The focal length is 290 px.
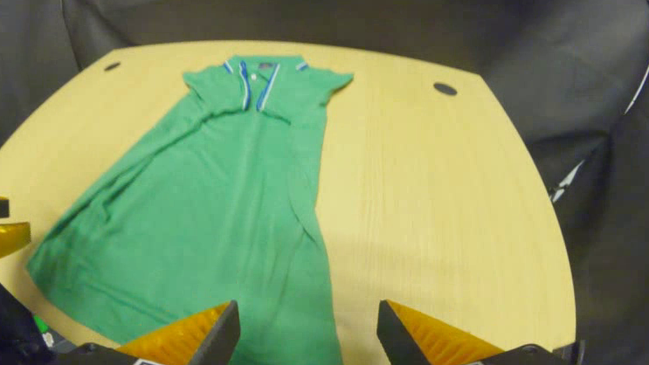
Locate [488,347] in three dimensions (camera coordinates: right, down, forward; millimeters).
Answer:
(69, 76, 81)

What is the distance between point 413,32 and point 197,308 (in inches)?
27.60

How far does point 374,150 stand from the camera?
1.224ft

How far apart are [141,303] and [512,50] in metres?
0.849

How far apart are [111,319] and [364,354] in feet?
0.785

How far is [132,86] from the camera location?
1.498 ft

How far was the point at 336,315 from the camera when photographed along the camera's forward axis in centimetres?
22.2

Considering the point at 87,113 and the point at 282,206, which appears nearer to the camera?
the point at 282,206

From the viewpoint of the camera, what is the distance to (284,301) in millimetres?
223

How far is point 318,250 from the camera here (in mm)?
262

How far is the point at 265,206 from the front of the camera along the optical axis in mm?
291

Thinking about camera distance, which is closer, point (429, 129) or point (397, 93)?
point (429, 129)

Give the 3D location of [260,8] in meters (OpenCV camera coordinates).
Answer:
(-0.145, -0.472, 0.532)

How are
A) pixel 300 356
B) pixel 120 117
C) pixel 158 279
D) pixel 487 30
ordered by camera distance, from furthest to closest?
pixel 487 30
pixel 120 117
pixel 158 279
pixel 300 356

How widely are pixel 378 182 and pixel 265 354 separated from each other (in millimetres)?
245

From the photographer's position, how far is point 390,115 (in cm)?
43.5

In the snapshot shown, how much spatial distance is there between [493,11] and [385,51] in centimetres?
30.4

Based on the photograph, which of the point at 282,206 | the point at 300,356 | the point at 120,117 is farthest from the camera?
the point at 120,117

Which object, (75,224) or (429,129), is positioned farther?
(429,129)

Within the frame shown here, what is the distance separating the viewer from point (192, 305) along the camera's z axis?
0.206 metres

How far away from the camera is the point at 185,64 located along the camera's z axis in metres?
0.528

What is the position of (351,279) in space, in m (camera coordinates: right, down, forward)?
(0.026, 0.104, 0.248)

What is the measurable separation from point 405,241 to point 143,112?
45.7cm
